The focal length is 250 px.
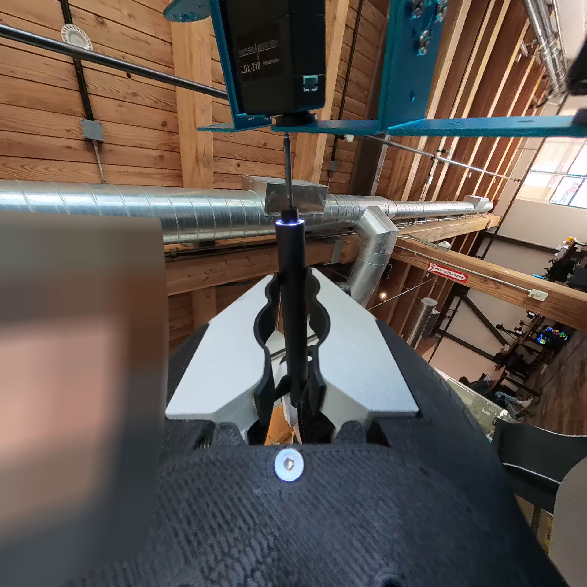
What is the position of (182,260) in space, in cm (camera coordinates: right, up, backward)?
(-81.4, 24.2, -181.3)

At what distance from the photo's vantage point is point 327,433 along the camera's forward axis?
0.569 feet

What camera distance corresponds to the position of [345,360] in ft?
0.255

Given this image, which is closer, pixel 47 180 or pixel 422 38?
pixel 422 38

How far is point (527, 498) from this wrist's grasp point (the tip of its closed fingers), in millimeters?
1250

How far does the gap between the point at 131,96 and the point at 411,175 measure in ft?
12.157

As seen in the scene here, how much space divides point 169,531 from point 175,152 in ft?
7.917

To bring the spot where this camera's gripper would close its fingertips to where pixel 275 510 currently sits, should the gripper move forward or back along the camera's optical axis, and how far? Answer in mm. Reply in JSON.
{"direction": "back", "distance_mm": 109}

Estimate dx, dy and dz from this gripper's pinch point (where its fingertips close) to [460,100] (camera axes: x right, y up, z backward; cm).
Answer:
(276.5, 317.4, -391.3)

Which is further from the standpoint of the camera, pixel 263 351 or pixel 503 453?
pixel 503 453

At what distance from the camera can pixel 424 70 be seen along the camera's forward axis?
75mm

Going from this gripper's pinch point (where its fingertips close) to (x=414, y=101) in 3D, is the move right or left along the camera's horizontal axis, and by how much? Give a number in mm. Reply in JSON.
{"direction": "right", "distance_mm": 40}

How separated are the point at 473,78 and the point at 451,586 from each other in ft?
19.381

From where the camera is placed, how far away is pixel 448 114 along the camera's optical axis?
12.681 feet

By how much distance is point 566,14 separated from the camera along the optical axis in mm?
4680

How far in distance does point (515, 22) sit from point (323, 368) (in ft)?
23.726

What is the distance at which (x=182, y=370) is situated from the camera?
75 mm

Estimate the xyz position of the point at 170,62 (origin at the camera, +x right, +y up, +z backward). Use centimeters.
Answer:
(-85.1, 159.8, -170.4)

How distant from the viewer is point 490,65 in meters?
4.527

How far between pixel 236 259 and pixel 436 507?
2.127 m

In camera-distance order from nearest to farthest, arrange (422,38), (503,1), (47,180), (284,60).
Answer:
(422,38)
(284,60)
(47,180)
(503,1)

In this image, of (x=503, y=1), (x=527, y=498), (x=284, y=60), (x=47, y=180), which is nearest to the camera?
(x=284, y=60)

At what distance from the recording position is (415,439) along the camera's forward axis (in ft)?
0.190

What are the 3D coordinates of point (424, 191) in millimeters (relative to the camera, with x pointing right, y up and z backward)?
(2326, 1811, -4373)

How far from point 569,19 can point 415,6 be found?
347.33 inches

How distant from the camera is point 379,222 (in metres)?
2.740
